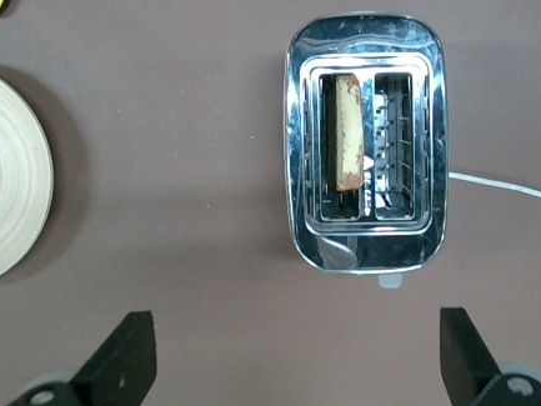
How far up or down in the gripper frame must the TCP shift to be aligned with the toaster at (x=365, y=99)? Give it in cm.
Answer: 6.5 cm up
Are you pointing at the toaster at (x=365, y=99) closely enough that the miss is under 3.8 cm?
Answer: nope
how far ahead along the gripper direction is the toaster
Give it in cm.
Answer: 30.5 cm
